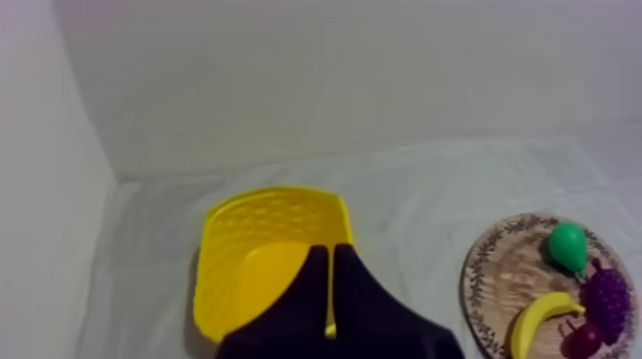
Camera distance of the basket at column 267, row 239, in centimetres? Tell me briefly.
Approximately 57.1 cm.

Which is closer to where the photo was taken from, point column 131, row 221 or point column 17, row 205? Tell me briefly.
point column 17, row 205

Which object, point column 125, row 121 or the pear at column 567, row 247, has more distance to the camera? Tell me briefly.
Point column 125, row 121 is the more distant one.

